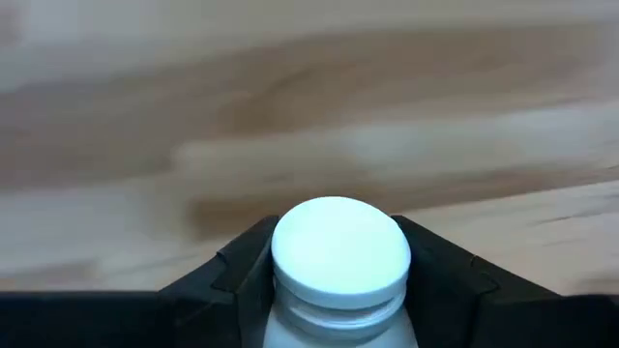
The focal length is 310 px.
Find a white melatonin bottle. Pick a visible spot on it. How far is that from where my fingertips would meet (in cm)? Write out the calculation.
Where the fingertips would meet: at (340, 231), depth ≈ 11.0 cm
White melatonin bottle: at (340, 250), depth ≈ 8.4 cm
Ahead = object depth − fingertip depth = 8.4 − 11.0 = -2.6 cm
Right of the fingertips ≈ -0.2 cm
Down from the fingertips ≈ 0.1 cm
Straight-line distance = √(ahead² + right² + down²) = √((-2.6)² + (-0.2)² + 0.1²) = 2.6 cm
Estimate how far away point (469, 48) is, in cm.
14.8
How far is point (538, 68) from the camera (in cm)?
15.6
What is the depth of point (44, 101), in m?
0.12
